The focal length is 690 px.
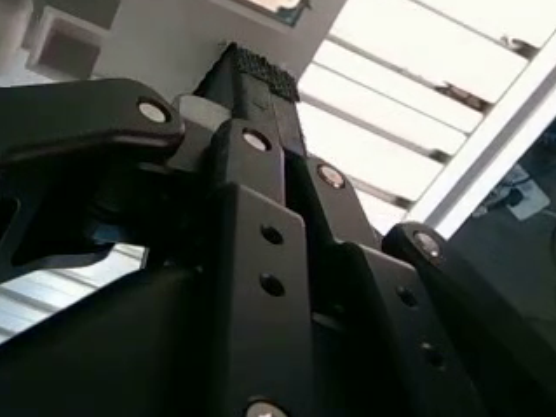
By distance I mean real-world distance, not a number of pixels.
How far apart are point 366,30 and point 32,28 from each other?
0.176m

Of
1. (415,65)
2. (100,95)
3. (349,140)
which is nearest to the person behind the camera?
(100,95)

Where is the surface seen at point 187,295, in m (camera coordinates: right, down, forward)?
(-0.012, 0.011, 0.090)

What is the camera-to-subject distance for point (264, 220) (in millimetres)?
99

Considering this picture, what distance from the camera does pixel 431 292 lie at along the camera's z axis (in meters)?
0.119

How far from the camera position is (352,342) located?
3.85 inches

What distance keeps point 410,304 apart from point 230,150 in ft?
0.126

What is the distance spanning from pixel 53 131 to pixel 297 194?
0.050 m

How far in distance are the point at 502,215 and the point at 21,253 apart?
1.486m

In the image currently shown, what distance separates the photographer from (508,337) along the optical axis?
0.372 ft

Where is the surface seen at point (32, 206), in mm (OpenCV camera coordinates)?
(-36, 0, 100)

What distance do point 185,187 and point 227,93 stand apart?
42 millimetres

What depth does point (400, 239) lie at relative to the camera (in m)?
0.128

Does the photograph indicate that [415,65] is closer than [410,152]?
Yes

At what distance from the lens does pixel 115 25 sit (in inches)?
14.01

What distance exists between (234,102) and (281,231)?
55 millimetres

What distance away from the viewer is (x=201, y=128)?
0.131 m

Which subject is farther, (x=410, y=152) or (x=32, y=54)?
(x=410, y=152)

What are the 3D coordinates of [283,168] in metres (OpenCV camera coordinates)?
(0.001, -0.007, 0.125)

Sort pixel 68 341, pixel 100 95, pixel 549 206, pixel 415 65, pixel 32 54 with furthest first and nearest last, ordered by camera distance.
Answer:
pixel 549 206, pixel 415 65, pixel 32 54, pixel 100 95, pixel 68 341

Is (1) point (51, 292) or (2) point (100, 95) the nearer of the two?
(2) point (100, 95)

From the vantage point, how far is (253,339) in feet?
0.251

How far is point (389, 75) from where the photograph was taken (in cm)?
39.2
